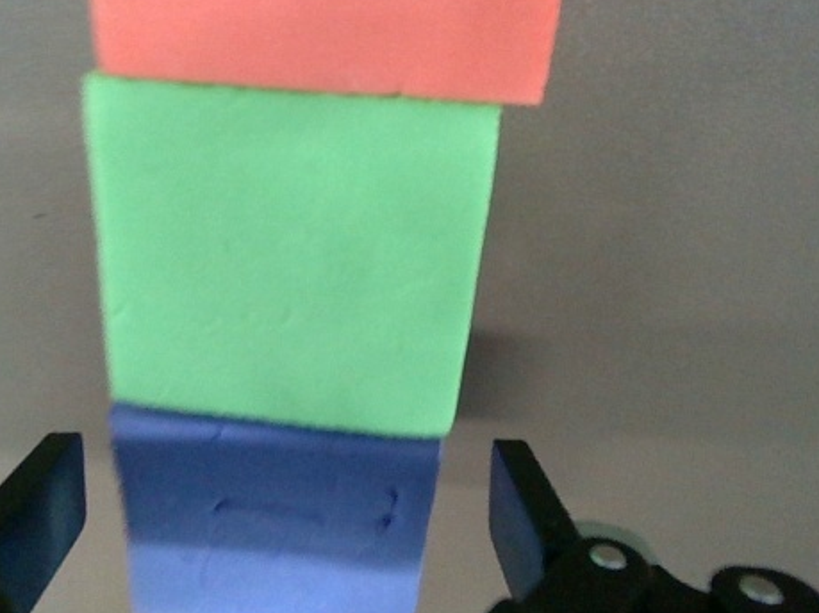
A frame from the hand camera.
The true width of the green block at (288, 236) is 59 millimetres.
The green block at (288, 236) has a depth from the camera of 105 millimetres.
